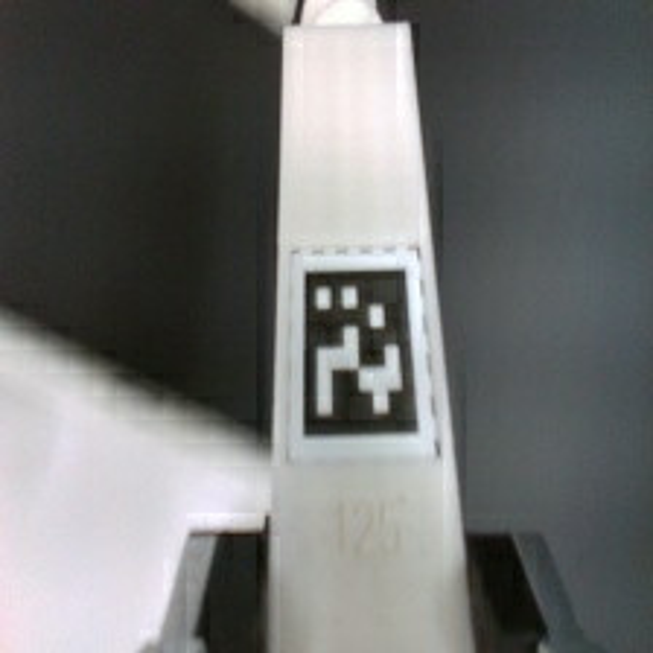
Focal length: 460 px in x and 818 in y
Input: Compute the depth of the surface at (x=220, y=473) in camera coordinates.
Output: 213 mm.
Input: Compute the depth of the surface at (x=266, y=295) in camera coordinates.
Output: 220 mm.
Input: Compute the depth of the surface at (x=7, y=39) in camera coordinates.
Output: 215 mm.
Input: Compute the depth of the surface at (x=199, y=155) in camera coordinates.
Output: 219 mm.
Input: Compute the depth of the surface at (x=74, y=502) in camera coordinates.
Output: 208 mm.
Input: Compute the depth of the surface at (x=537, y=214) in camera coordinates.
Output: 236 mm.
